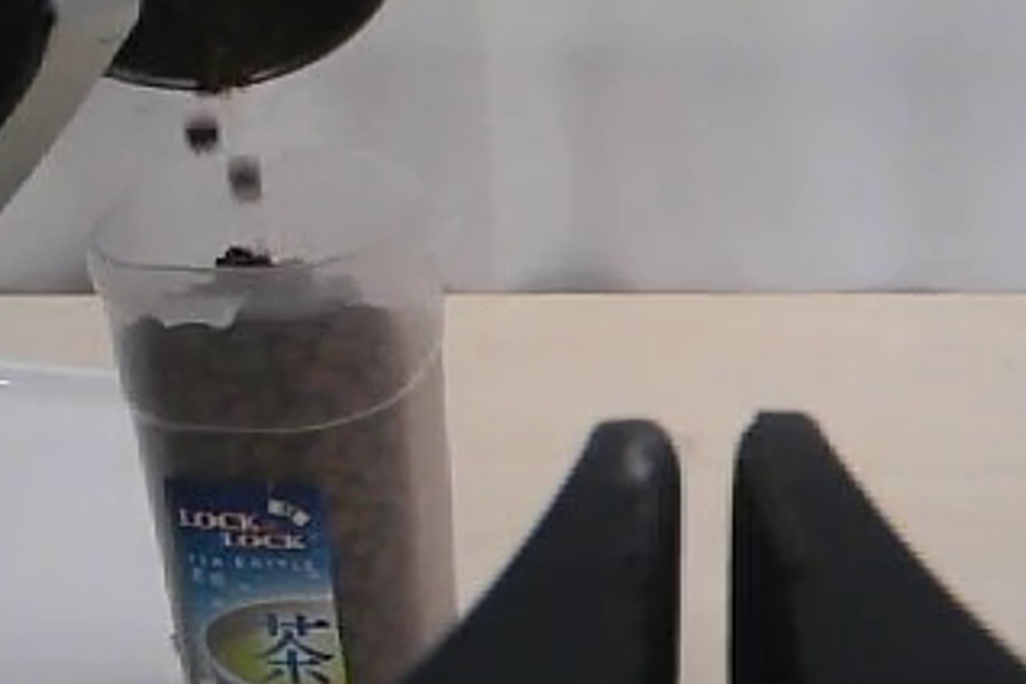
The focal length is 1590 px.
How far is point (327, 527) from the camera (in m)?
0.372
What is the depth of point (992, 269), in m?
0.737
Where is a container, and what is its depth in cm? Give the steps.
Location: (285, 385)
Edges: (149, 496), (442, 429)
Size in pixels = √((442 − 149)² + (496 − 429)²) = 301 px
Physical size ≈ 6.9 cm
Distance from the camera = focal length × physical size / size in pixels = 1590 × 6.9 / 301 = 36.4 cm
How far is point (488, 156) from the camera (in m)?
0.727
